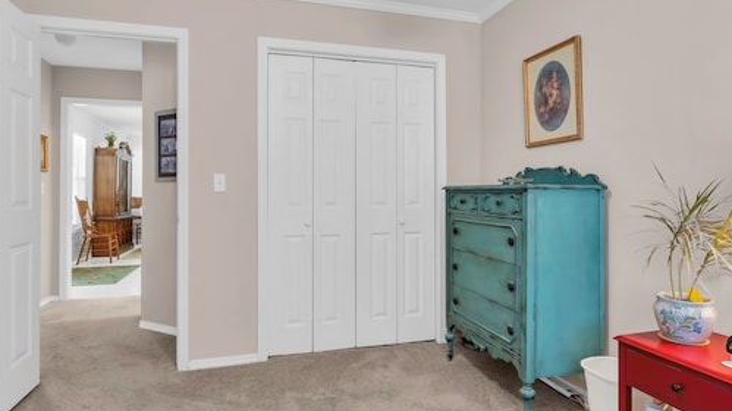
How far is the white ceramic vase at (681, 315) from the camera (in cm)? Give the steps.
Opposite edges: (654, 317), (716, 317)
Actual size: about 21.7 cm
Size in pixels = 716 - 654 = 62 px
Focal length: about 470 px
Depth = focal length * actual size / size in pixels = 470 * 21.7 / 62 = 164.5 cm
